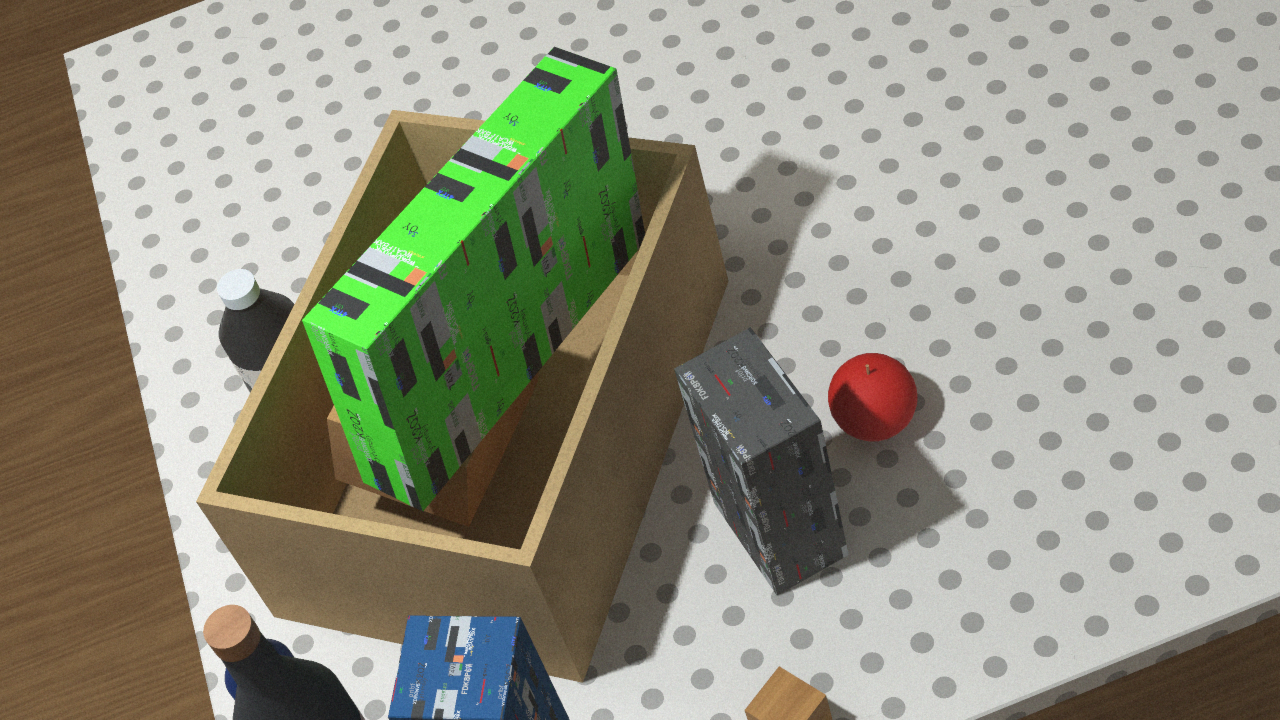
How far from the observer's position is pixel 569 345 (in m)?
1.689

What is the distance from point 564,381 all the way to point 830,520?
0.292 meters

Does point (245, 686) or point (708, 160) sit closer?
point (245, 686)

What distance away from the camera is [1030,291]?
1637 mm

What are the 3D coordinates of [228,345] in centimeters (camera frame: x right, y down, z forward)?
(-32.2, -1.1, 159.7)

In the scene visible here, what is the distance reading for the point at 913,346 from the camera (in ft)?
5.337

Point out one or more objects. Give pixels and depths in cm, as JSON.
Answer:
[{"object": "box", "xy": [764, 459], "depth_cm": 138.3}]

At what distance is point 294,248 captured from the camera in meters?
1.816

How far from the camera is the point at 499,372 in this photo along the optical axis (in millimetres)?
1465

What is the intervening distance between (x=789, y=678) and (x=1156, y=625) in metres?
0.264

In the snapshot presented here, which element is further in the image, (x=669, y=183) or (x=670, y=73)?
(x=670, y=73)

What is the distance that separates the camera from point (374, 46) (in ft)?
6.402

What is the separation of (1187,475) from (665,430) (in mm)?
397

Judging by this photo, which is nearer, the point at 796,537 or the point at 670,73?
the point at 796,537

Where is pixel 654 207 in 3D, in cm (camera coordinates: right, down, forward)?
(1.2, -12.2, 163.0)

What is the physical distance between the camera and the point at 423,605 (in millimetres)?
1480

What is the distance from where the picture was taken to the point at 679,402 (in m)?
1.624

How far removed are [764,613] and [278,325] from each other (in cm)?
43.8
